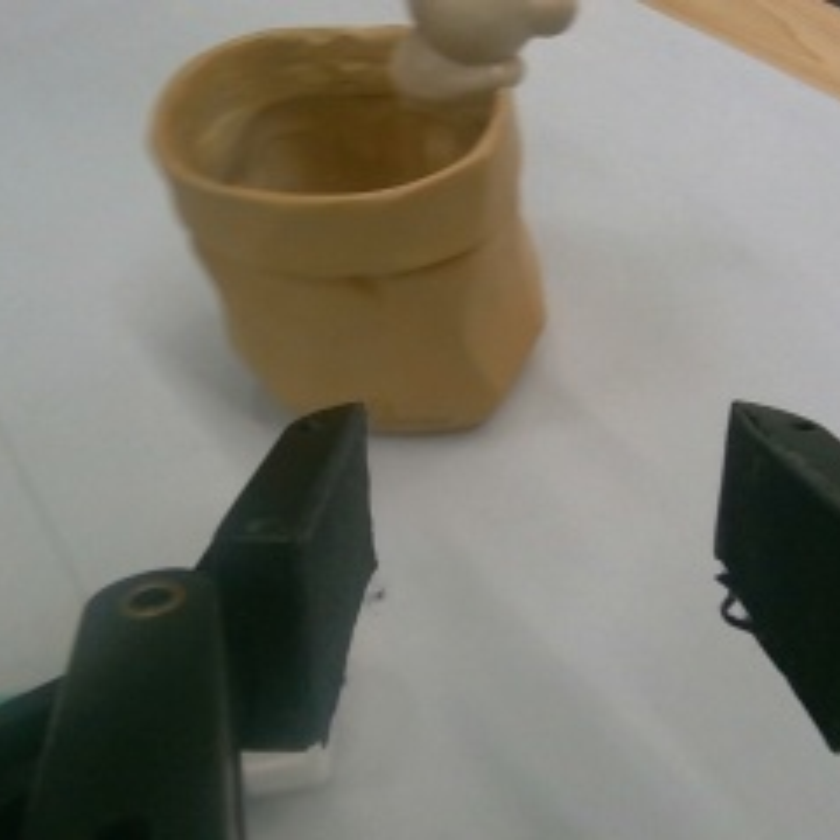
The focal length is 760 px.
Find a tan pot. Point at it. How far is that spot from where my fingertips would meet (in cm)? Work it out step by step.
Where the fingertips would meet: at (538, 463), depth ~ 11.2 cm
Tan pot: at (383, 204), depth ~ 14.1 cm
Forward = object depth - fingertip depth = 14.1 - 11.2 = 2.9 cm
Right of the fingertips ~ -2.6 cm
Down from the fingertips ~ -4.6 cm
Straight-line distance = sqrt(forward**2 + right**2 + down**2) = sqrt(2.9**2 + (-2.6)**2 + (-4.6)**2) = 6.0 cm
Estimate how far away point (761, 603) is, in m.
0.092
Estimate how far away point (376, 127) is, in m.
0.198
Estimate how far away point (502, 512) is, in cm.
18.7
